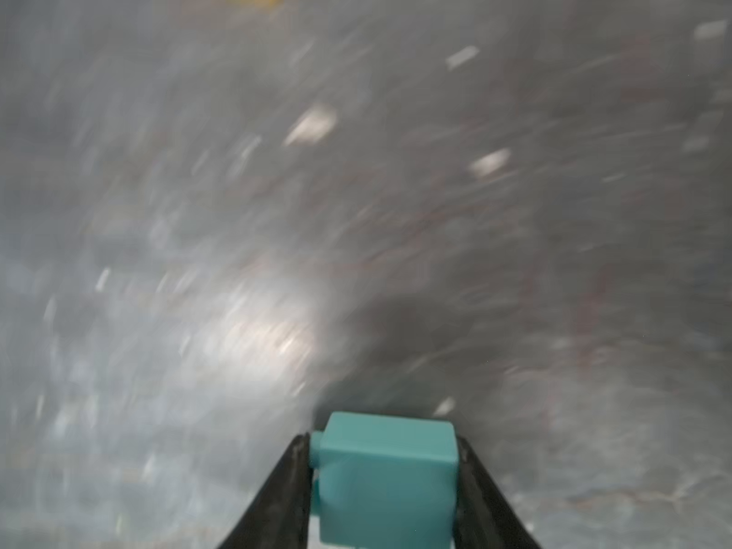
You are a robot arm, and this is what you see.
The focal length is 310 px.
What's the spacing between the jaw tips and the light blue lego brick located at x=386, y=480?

0.015 meters, roughly.

